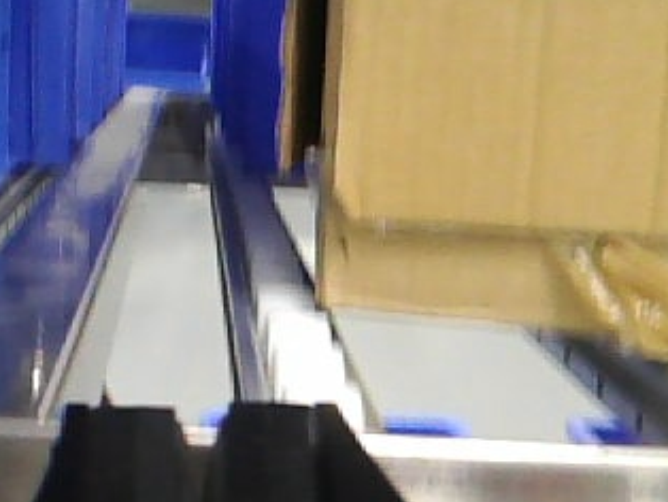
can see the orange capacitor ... No.
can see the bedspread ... No.
